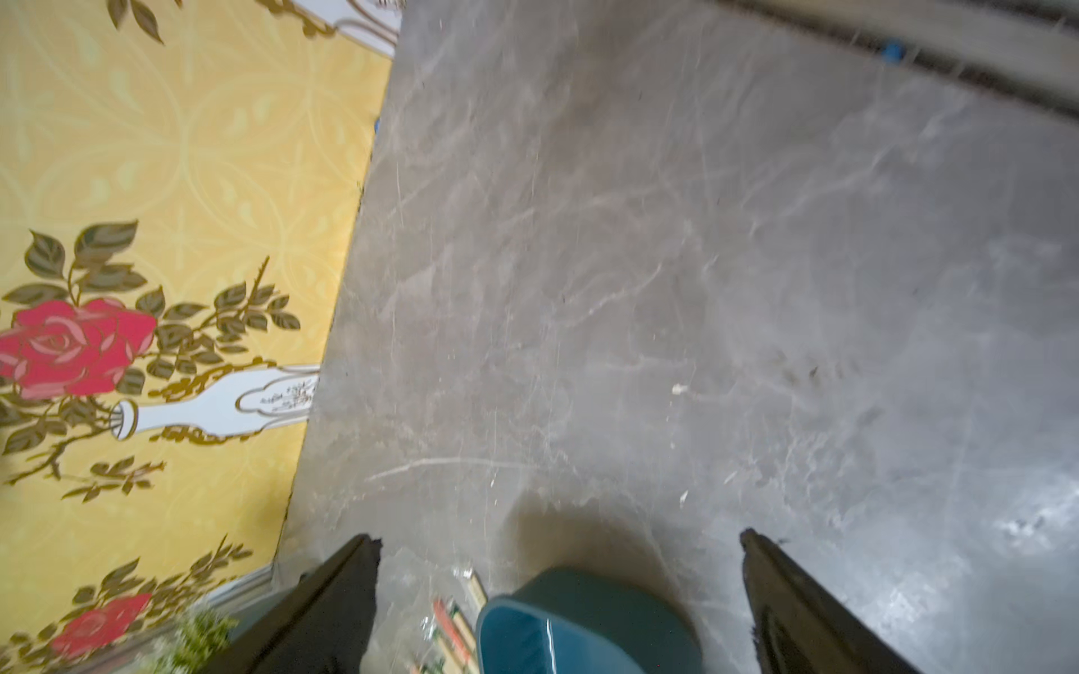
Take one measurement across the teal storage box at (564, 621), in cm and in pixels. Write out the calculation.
Physical size ~ 14.7 cm
Edge pixels: (477, 621), (681, 621)
Size in the image = 681 - 477 = 204 px
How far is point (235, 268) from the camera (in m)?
0.442
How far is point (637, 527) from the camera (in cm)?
27.5
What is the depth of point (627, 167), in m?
0.258
